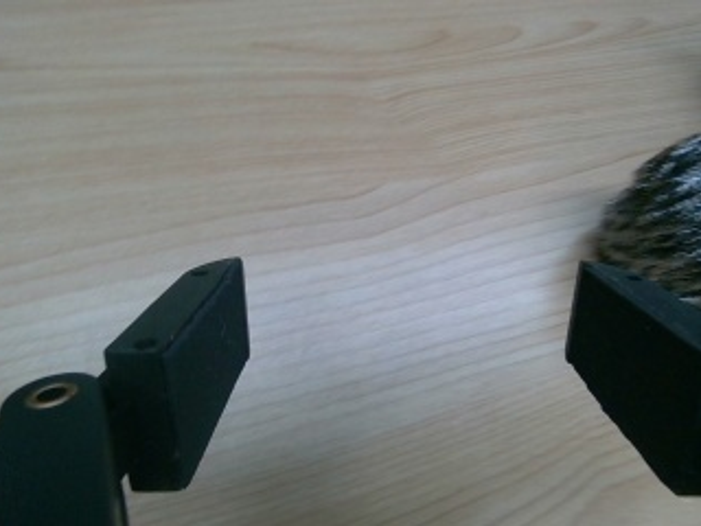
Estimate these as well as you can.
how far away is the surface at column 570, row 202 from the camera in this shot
It's roughly 19.1cm from the lens.
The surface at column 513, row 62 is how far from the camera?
Maybe 23.5cm.
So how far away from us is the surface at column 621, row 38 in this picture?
About 25.6cm from the camera.
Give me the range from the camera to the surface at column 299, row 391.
About 14.3cm from the camera.
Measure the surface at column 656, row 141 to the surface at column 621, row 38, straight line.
8.0cm or so.
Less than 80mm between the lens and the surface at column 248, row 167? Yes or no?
No
